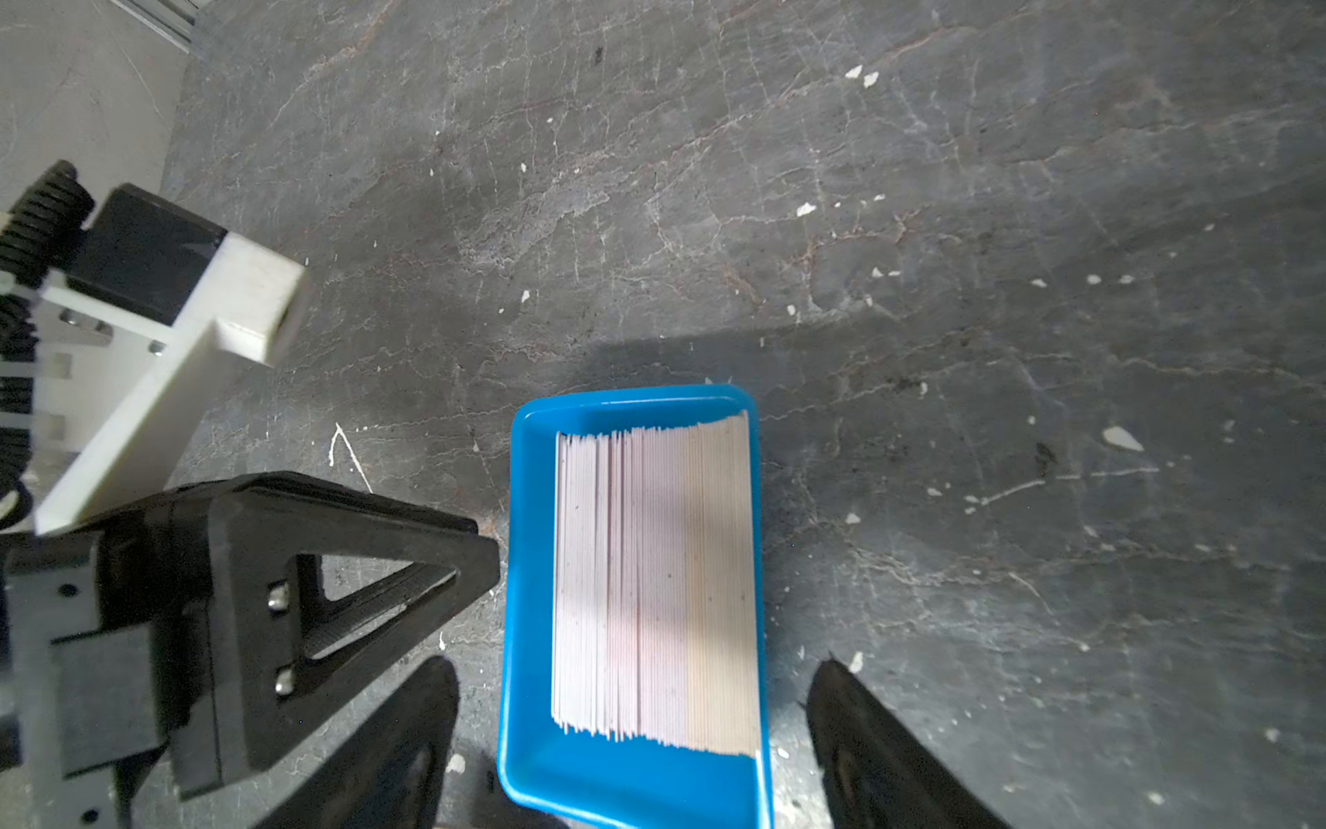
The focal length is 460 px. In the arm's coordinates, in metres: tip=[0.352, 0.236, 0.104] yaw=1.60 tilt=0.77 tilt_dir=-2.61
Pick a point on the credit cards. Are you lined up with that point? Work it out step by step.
Credit cards: at (652, 588)
Going straight down, the gripper lands at: (702, 634)
Error right in the image ≈ -0.016 m
Error up in the image ≈ 0.010 m
Image right, in the arm's axes = (cos(yaw), sin(yaw)) = (cos(1.60), sin(1.60)) = (-0.029, 1.000)
Image up, in the arm's axes = (-sin(yaw), cos(yaw)) = (-1.000, -0.029)
Move = error right * image right + error up * image up = -0.016 * (-0.029, 1.000) + 0.010 * (-1.000, -0.029) = (-0.010, -0.016) m
Target = tip + move = (0.352, 0.236) + (-0.010, -0.016) = (0.342, 0.220) m
Distance to move = sqrt((-0.010)^2 + (-0.016)^2) = 0.019 m
Lined up (within 0.02 m)? 0.019 < 0.02, so yes
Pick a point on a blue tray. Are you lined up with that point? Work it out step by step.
Blue tray: at (527, 575)
Going straight down, the gripper lands at: (702, 634)
Error right in the image ≈ -0.069 m
Error up in the image ≈ 0.010 m
Image right, in the arm's axes = (cos(yaw), sin(yaw)) = (cos(1.60), sin(1.60)) = (-0.029, 1.000)
Image up, in the arm's axes = (-sin(yaw), cos(yaw)) = (-1.000, -0.029)
Move = error right * image right + error up * image up = -0.069 * (-0.029, 1.000) + 0.010 * (-1.000, -0.029) = (-0.008, -0.069) m
Target = tip + move = (0.352, 0.236) + (-0.008, -0.069) = (0.344, 0.167) m
Distance to move = sqrt((-0.008)^2 + (-0.069)^2) = 0.069 m
Lined up (within 0.02 m)? 0.069 >= 0.02, so no
